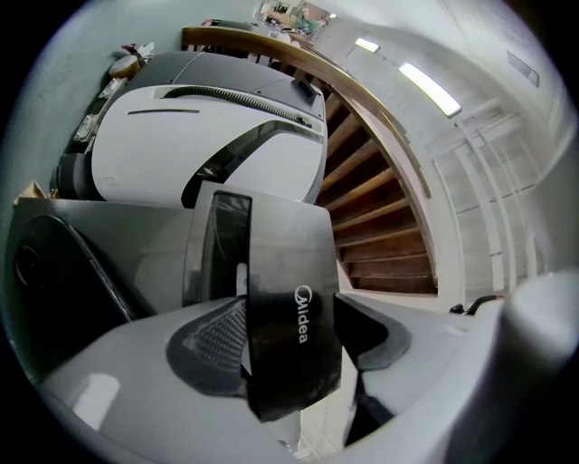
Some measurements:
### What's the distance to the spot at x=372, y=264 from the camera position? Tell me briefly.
From the viewpoint of this photo, the spot at x=372, y=264 is 156.1 cm away.

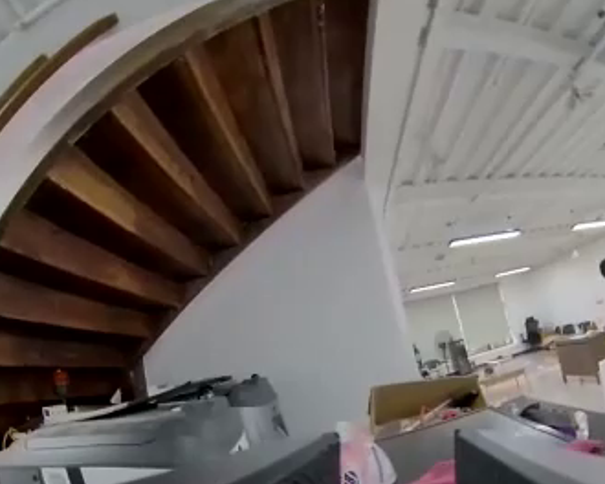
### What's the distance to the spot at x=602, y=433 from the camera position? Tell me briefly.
From the viewpoint of this photo, the spot at x=602, y=433 is 43.4 cm away.

